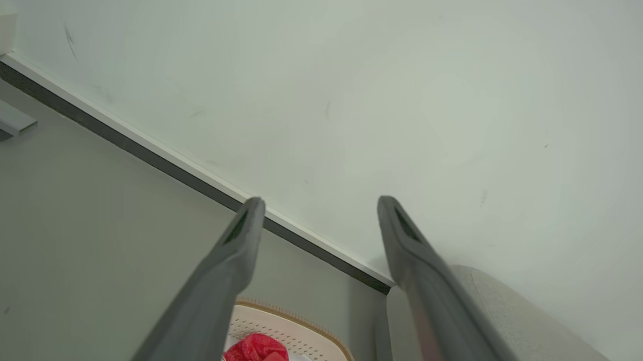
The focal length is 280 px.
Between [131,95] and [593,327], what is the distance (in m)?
1.62

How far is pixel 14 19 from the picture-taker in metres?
0.48

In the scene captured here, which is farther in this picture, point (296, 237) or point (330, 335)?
point (296, 237)

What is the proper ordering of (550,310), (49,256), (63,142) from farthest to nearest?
(550,310)
(63,142)
(49,256)

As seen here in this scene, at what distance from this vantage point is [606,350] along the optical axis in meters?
1.07

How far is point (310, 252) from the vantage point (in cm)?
81.5

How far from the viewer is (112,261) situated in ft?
1.58

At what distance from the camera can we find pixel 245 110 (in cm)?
57.8

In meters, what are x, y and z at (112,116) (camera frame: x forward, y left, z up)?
(0.590, 0.456, 0.139)

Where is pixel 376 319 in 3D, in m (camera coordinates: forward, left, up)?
(0.813, -0.158, -0.406)

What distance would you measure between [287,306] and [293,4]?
2.042ft

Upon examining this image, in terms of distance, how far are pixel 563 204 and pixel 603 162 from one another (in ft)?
0.41

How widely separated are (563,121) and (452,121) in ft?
0.72

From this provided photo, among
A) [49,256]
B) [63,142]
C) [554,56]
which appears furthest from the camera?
[63,142]

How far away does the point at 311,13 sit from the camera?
47.2 cm

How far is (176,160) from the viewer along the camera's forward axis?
644 mm

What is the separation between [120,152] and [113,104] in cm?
11.2

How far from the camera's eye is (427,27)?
1.564ft

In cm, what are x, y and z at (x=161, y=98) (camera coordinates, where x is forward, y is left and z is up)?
(56.9, 33.1, 17.1)

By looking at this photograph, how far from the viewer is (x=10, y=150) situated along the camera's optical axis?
47.9 centimetres

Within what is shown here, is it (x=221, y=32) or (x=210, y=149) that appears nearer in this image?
(x=221, y=32)

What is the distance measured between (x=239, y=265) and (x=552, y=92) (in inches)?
26.27

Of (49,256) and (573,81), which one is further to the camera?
(573,81)
